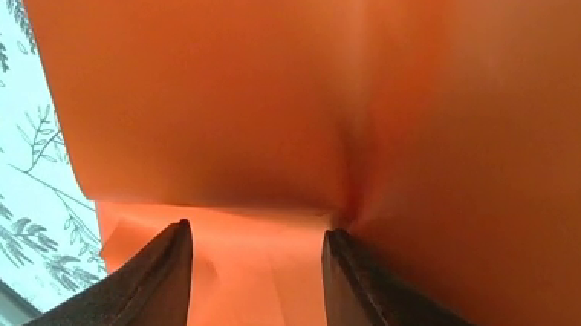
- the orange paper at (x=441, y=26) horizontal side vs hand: right
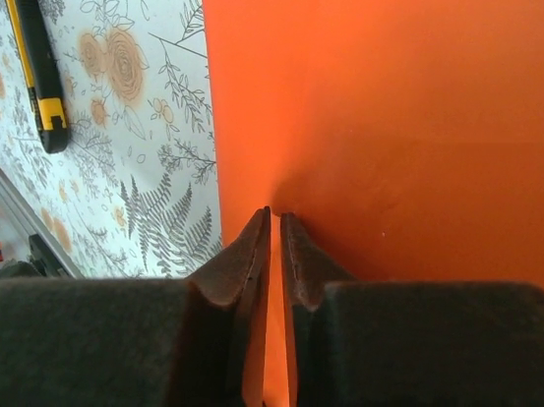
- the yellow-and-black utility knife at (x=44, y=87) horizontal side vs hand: left
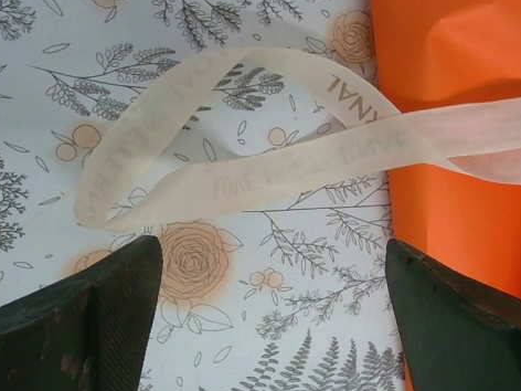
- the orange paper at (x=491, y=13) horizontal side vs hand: right
